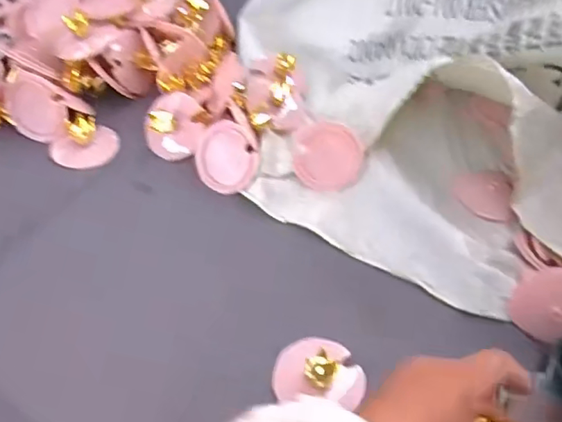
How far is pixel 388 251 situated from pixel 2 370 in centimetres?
37.5

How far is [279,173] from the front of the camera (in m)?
0.629

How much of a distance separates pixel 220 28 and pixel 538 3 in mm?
391

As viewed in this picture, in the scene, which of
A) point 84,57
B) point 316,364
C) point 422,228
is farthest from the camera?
point 84,57

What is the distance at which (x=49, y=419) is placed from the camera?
0.476 m

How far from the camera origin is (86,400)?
48.8cm

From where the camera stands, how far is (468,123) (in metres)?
0.729

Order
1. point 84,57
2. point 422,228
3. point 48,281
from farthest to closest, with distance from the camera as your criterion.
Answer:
point 84,57 → point 422,228 → point 48,281

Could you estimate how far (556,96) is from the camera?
2.081 feet

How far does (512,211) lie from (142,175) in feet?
1.333

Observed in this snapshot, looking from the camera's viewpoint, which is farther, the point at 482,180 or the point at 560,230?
the point at 482,180

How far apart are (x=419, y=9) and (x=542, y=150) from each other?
0.268m

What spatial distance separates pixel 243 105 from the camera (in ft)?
2.124

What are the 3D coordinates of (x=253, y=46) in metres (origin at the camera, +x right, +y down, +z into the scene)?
(-0.038, -0.226, 0.758)

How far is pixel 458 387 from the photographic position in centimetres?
31.8

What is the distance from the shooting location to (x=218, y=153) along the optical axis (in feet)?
1.979

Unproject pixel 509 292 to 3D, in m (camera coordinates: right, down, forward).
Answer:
(0.214, 0.076, 0.516)

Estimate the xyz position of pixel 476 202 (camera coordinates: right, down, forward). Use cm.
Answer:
(22.4, -1.0, 63.1)

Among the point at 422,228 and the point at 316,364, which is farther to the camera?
the point at 422,228

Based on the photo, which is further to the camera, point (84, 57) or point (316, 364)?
point (84, 57)

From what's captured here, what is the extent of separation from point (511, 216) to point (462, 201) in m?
0.057

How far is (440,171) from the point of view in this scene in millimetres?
658

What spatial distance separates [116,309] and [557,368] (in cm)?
40.5
